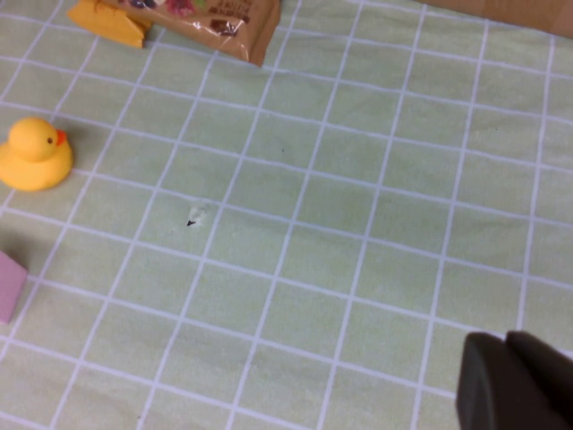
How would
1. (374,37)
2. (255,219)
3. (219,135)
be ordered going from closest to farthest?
1. (255,219)
2. (219,135)
3. (374,37)

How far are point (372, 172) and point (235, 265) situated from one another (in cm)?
11.1

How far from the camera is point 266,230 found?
34.9cm

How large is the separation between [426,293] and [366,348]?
0.163ft

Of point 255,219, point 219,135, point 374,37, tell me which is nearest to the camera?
point 255,219

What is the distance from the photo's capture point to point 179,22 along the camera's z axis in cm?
40.1

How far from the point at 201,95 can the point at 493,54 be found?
216 millimetres

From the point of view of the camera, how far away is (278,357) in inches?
12.39

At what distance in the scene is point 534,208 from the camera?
0.346m

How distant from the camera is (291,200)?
358 millimetres

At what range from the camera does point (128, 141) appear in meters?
0.385

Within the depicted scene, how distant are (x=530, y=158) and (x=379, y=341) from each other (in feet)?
0.531

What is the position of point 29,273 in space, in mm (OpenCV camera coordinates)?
(-161, 29, 347)

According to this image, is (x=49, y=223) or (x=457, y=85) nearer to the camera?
(x=49, y=223)

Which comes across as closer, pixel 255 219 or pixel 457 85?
pixel 255 219

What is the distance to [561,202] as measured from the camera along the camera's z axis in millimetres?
347

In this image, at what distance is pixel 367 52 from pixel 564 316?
227 mm

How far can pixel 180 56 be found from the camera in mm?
417

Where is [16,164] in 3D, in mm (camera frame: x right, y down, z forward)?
(-174, -41, 356)

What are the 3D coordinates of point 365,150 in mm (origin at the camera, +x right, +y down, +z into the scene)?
(55, -53, 371)

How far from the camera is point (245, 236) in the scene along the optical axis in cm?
34.8

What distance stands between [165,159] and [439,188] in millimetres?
186

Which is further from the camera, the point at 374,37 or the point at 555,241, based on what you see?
the point at 374,37
